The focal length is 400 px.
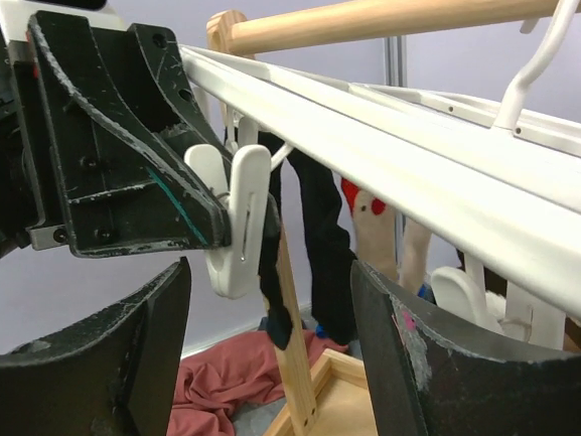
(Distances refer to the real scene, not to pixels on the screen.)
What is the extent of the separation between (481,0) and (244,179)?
0.703 ft

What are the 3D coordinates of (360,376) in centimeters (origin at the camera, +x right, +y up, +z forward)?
(11.6, -26.1, 65.3)

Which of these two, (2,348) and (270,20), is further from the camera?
(2,348)

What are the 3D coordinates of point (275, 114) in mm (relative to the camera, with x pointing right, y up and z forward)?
(-6, 41, 155)

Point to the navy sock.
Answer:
(321, 246)

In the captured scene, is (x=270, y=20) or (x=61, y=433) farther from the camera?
(x=270, y=20)

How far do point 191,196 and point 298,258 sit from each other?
780 millimetres

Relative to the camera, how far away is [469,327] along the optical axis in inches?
3.40

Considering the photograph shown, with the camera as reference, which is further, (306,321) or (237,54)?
(306,321)

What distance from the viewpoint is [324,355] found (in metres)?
0.68

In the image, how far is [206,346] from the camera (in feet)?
2.79

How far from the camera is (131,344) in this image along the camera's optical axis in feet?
0.28

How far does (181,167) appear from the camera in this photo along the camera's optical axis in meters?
0.13

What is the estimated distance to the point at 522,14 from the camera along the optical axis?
0.770 feet

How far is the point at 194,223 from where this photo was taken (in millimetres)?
126

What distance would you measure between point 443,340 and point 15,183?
27.2 centimetres

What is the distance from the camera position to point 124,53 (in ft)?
0.59

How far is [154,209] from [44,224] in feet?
0.19
